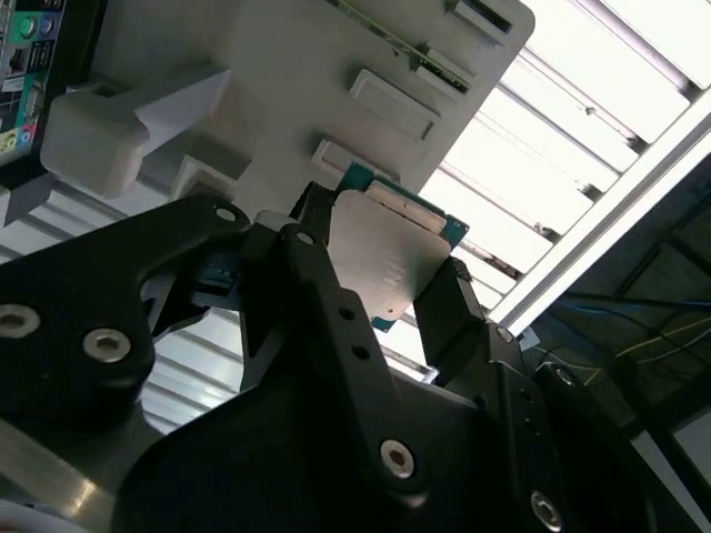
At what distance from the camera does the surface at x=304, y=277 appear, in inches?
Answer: 3.8
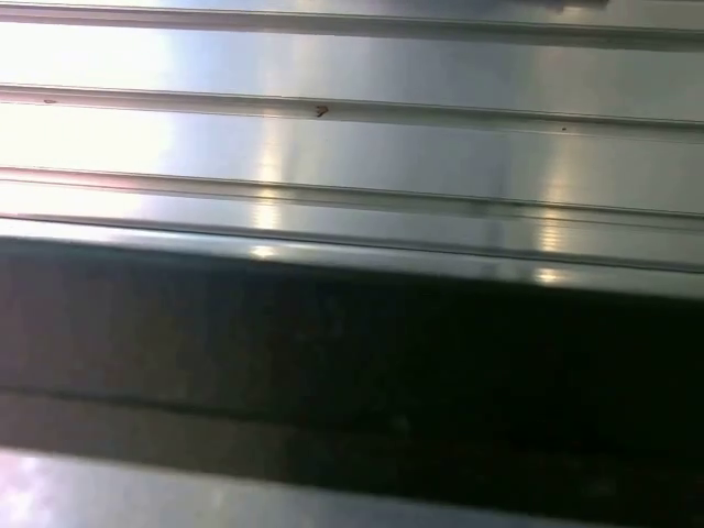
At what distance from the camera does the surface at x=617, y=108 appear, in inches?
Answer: 7.6
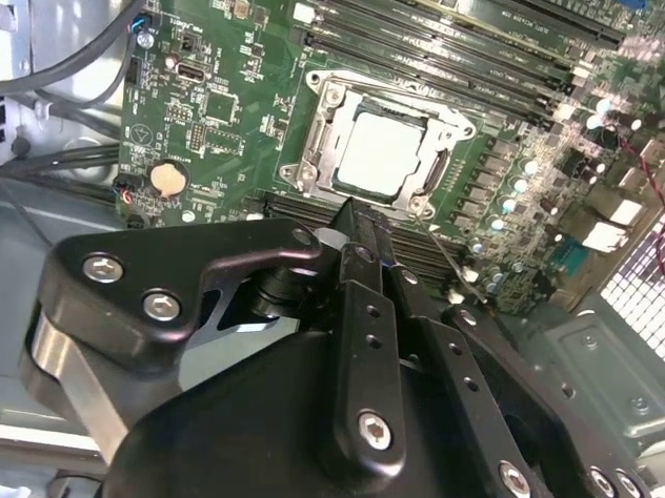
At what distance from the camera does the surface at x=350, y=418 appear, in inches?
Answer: 2.5
